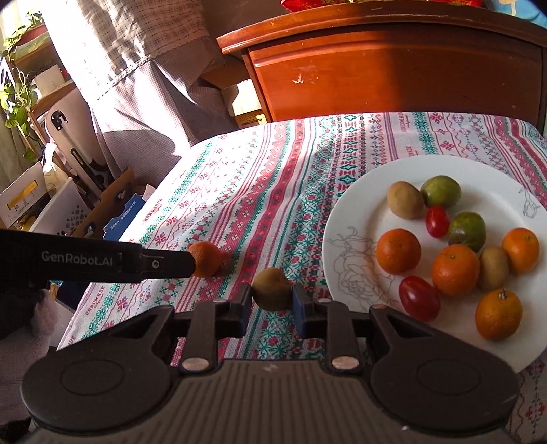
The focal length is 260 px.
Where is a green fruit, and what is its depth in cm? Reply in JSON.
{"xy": [441, 190], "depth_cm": 15.9}
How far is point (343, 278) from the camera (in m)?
0.155
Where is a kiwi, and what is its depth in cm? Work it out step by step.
Location: (272, 295)
Opposite edges: (271, 267), (271, 311)
Size in the image = 311 - 267 = 44 px
Real size ≈ 2.4 cm
Depth = focal length * real size / size in the image = 260 * 2.4 / 44 = 14.2 cm
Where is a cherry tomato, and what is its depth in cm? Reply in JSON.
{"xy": [420, 299], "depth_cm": 12.0}
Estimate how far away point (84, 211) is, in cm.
59.1
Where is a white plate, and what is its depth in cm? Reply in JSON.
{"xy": [359, 218], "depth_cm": 18.9}
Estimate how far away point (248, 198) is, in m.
0.259
